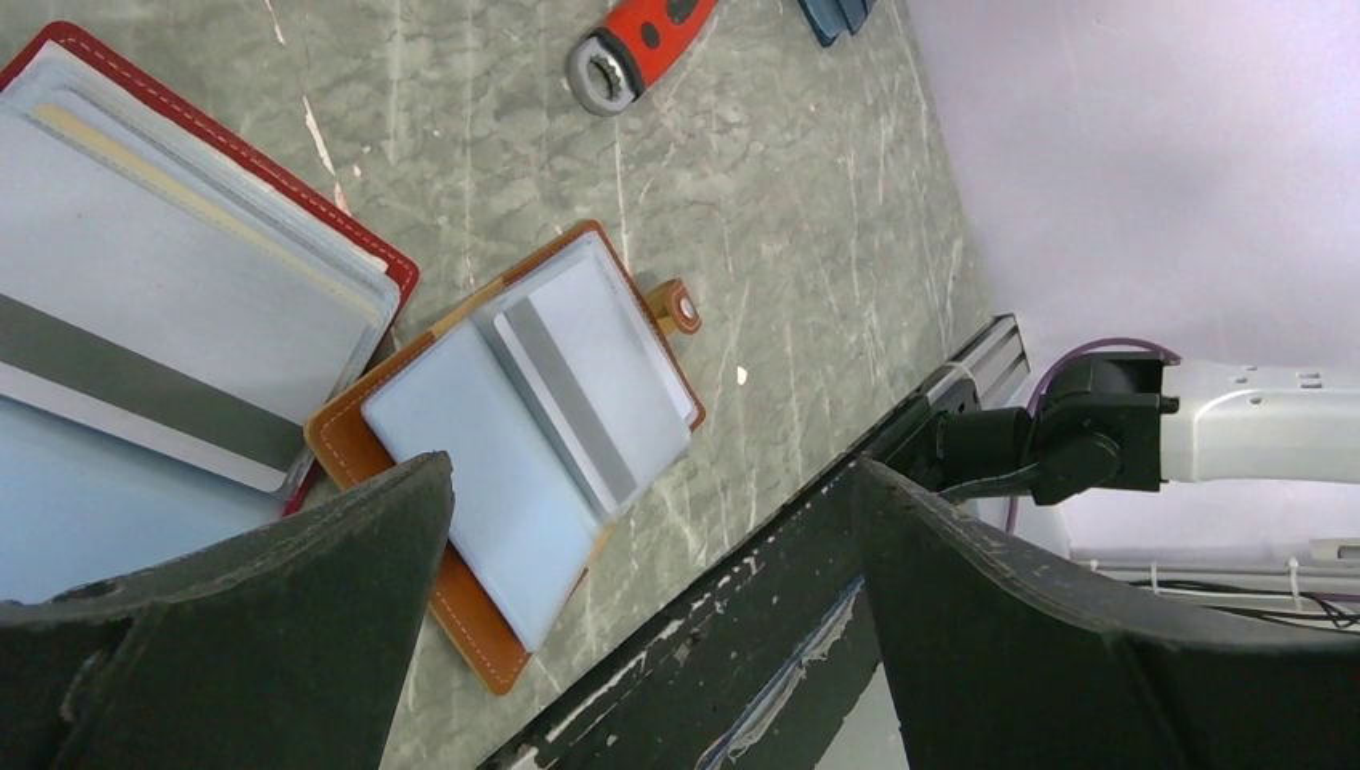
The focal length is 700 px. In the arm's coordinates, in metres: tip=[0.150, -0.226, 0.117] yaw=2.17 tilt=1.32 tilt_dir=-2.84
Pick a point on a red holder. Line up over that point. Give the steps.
Red holder: pixel (178, 321)
Where the gripper would land: (405, 507)
Gap right in the image ≈ -0.071 m
Gap up in the image ≈ 0.035 m
Image right, in the arm's axes = (cos(yaw), sin(yaw)) = (cos(2.17), sin(2.17)) = (-0.564, 0.826)
Image up, in the arm's axes = (-sin(yaw), cos(yaw)) = (-0.826, -0.564)
Move = gap right × image right + gap up × image up = -0.071 × (-0.564, 0.826) + 0.035 × (-0.826, -0.564) = (0.011, -0.078) m
Goal = tip + move = (0.150, -0.226) + (0.011, -0.078) = (0.161, -0.304) m
Length of the move = √(0.011² + (-0.078)²) = 0.079 m
Lined up to begin with (within 0.02 m)? 0.079 ≥ 0.02, so no
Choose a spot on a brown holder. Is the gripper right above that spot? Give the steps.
Brown holder: pixel (512, 425)
Where the gripper would land: (405, 507)
Gap right in the image ≈ 0.028 m
Gap up in the image ≈ 0.030 m
Image right, in the arm's axes = (cos(yaw), sin(yaw)) = (cos(2.17), sin(2.17)) = (-0.564, 0.826)
Image up, in the arm's axes = (-sin(yaw), cos(yaw)) = (-0.826, -0.564)
Move = gap right × image right + gap up × image up = 0.028 × (-0.564, 0.826) + 0.030 × (-0.826, -0.564) = (-0.041, 0.006) m
Goal = tip + move = (0.150, -0.226) + (-0.041, 0.006) = (0.109, -0.220) m
Length of the move = √((-0.041)² + 0.006²) = 0.041 m
Lined up (within 0.02 m)? 0.041 ≥ 0.02, so no
